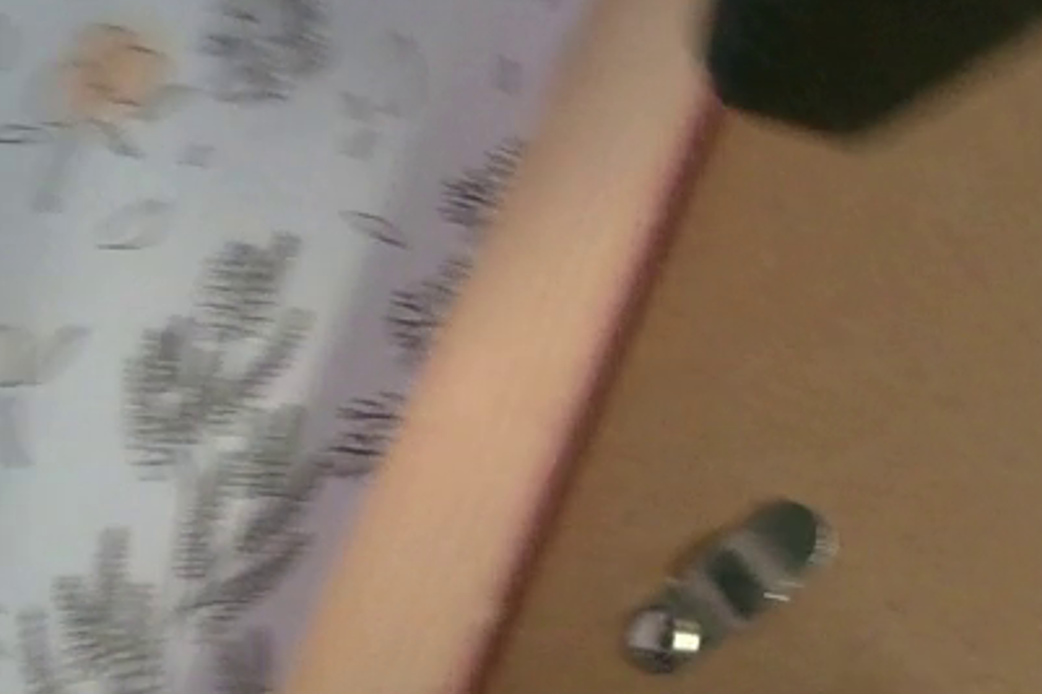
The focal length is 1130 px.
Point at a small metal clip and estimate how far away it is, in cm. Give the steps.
Position in the image: (744, 573)
Edge pixels: (633, 658), (820, 518)
Apparent span = sqrt((820 - 633)^2 + (658 - 518)^2) = 234 px
Physical span ≈ 2.3 cm
Depth = focal length * physical span / apparent span = 1130 * 2.3 / 234 = 11.1 cm
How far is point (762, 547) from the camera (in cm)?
11.3
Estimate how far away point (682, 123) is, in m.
0.123
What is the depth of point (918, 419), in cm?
11.5
